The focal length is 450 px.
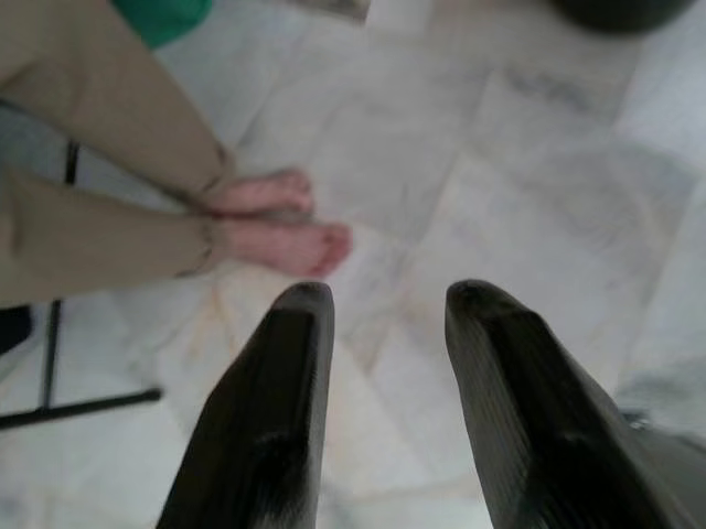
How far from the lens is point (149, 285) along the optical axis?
2.733 ft

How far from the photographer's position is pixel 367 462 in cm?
68.4

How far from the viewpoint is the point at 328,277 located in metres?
0.731

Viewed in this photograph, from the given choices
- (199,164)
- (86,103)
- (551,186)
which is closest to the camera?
(86,103)

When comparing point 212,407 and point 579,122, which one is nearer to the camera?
point 212,407

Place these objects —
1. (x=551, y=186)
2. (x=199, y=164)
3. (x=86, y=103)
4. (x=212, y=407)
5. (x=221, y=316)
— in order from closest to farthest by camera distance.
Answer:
1. (x=212, y=407)
2. (x=86, y=103)
3. (x=199, y=164)
4. (x=551, y=186)
5. (x=221, y=316)

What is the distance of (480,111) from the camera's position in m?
0.706

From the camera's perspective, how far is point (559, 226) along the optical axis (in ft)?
2.152

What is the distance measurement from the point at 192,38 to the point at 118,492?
868 millimetres

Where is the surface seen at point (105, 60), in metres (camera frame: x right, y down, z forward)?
(-0.218, -0.179, 0.385)

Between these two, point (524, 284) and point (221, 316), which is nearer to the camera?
point (524, 284)

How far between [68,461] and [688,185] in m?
1.135

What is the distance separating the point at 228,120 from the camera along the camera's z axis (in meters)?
0.829

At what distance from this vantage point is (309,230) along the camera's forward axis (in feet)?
2.355

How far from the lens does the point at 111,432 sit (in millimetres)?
828

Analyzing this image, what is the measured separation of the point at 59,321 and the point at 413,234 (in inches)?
21.37

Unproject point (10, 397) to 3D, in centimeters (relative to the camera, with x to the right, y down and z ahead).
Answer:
(-69.5, 26.0, 89.6)

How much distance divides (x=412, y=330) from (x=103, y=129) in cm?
47.7

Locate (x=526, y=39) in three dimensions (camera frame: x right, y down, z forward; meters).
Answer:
(0.269, -0.365, 0.715)

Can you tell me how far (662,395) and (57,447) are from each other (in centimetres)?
102.2

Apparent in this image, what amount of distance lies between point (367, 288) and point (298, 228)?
145mm

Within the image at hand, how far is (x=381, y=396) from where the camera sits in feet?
2.265

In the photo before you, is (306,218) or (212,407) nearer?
(212,407)
